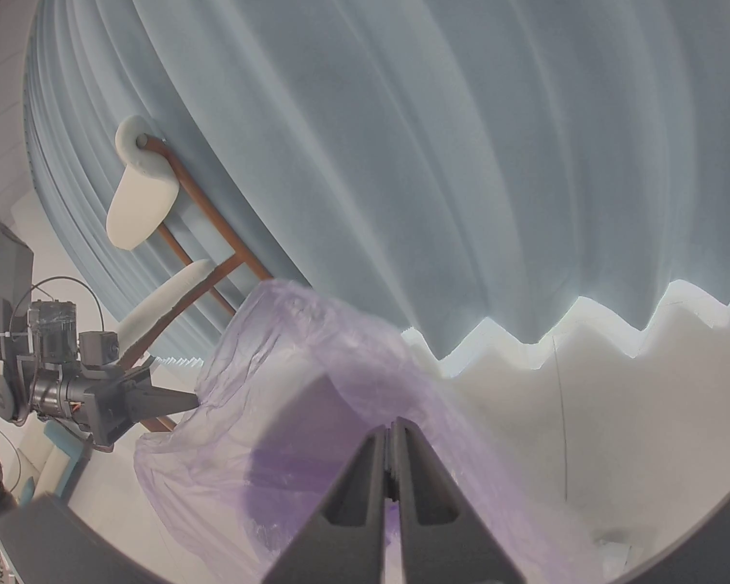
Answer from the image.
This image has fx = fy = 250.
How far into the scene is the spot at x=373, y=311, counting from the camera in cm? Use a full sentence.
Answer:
Measured from the camera, the spot at x=373, y=311 is 58.7 cm away.
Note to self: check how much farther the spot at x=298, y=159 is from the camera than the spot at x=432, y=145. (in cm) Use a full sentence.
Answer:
The camera's distance to the spot at x=298, y=159 is greater than its distance to the spot at x=432, y=145 by 11.7 cm.
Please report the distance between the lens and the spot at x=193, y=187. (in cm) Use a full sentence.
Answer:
By my estimate, the spot at x=193, y=187 is 47.3 cm from the camera.
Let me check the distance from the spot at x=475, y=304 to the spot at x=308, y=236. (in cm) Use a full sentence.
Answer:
The direct distance between the spot at x=475, y=304 and the spot at x=308, y=236 works out to 35.3 cm.
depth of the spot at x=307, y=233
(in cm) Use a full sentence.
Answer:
Relative to the camera, the spot at x=307, y=233 sits at a depth of 48.5 cm.
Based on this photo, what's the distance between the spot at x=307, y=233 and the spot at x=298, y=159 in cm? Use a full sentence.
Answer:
The vector from the spot at x=307, y=233 to the spot at x=298, y=159 has a length of 14.0 cm.
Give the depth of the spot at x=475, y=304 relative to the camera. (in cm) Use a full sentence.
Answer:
The camera sees the spot at x=475, y=304 at a depth of 46.3 cm.
